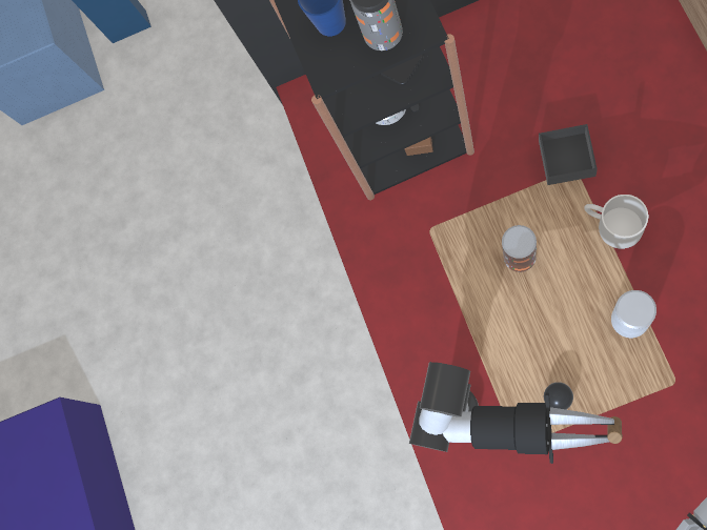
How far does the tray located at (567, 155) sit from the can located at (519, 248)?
approximately 0.9 ft
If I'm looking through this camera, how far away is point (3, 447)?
approximately 8.6 ft
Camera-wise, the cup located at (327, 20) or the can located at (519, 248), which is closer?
the cup
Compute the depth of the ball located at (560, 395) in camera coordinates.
approximately 5.5 ft
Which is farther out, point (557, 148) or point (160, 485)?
point (160, 485)
